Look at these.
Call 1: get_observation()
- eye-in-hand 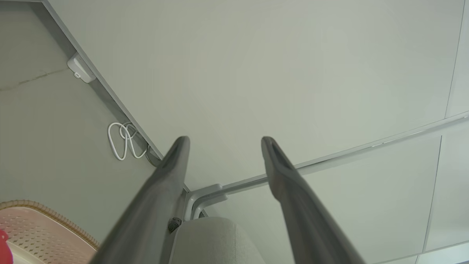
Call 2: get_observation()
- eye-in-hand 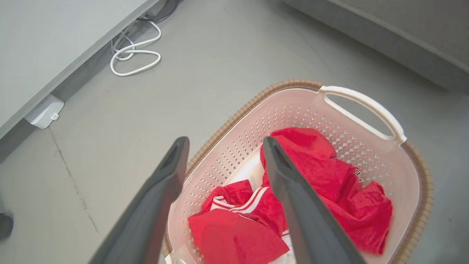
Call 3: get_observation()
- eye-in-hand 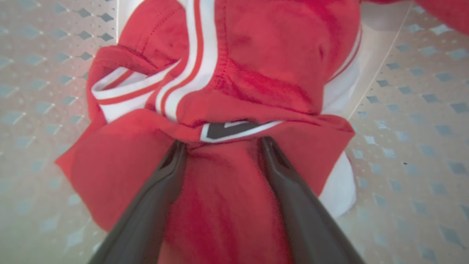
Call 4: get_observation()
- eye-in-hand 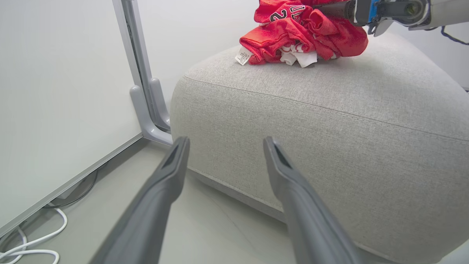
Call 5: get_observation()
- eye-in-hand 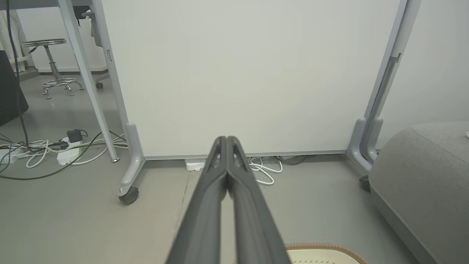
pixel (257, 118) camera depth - 0.783 metres
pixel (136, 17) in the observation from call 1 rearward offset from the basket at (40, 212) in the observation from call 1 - 0.247 metres
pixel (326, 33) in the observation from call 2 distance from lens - 0.477 metres
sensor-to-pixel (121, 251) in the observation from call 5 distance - 0.555 metres
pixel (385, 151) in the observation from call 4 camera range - 0.242 metres
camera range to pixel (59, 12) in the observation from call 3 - 0.099 metres
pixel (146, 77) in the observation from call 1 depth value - 0.666 metres
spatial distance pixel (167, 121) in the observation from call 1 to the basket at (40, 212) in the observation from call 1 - 0.487 metres
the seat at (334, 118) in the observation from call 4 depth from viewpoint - 0.266 metres
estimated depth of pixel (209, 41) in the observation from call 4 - 0.860 metres
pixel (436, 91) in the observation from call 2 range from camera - 0.382 metres
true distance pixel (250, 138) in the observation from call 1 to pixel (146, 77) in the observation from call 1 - 0.459 metres
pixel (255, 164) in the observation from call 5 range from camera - 0.895 metres
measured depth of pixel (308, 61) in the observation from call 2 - 0.458 metres
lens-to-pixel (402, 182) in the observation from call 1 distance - 0.933 metres
